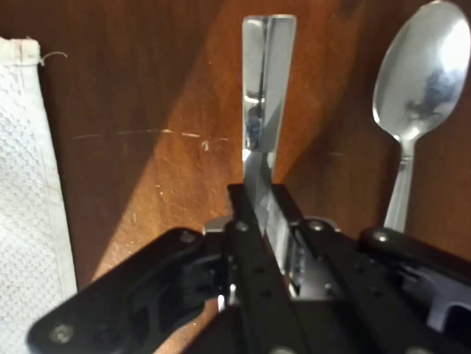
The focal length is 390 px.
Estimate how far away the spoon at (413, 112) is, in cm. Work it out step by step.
Actual size ~ 3.0 cm
Opposite edges: (373, 96), (441, 123)
Apparent size = sqrt((441 - 373)**2 + (123 - 96)**2) = 73 px
Distance = focal length * actual size / apparent size = 390 * 3.0 / 73 = 16.0 cm
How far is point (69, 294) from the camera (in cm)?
21.5
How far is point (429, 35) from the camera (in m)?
0.143
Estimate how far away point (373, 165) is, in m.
0.179
